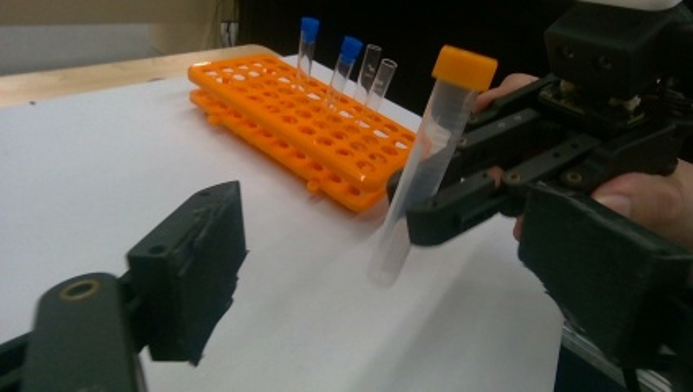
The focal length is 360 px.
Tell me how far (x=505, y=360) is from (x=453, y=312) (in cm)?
4.7

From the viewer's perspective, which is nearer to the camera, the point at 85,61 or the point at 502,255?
the point at 502,255

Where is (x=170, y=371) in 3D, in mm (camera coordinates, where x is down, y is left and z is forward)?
(96, 96, 192)

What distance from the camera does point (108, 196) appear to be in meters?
0.273

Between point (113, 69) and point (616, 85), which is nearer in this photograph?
point (616, 85)

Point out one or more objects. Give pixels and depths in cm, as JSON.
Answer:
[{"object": "tube", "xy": [425, 164], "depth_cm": 13.7}]

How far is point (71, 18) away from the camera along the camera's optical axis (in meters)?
1.277

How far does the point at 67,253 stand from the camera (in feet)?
0.752

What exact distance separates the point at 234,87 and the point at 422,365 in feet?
1.001

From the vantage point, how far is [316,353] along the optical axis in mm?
221

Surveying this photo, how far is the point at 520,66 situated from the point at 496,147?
2.946ft

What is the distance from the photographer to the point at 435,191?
14.6cm

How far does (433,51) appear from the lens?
3.482 feet

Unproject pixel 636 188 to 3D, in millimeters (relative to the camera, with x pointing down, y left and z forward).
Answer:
(-3, -118, 143)

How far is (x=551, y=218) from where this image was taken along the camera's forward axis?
0.083 metres

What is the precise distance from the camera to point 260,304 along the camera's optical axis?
9.36 inches

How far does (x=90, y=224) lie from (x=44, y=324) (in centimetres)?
23.8

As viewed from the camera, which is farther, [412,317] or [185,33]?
[185,33]
